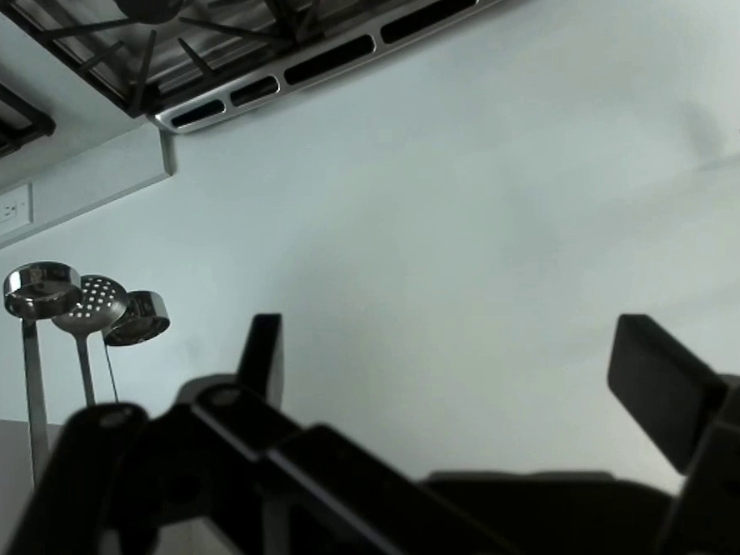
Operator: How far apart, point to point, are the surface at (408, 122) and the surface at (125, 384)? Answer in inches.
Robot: 22.3
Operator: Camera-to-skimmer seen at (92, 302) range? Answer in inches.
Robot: 23.8
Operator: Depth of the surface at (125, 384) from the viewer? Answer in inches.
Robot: 35.0
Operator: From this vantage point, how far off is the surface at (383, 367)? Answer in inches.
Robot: 30.9
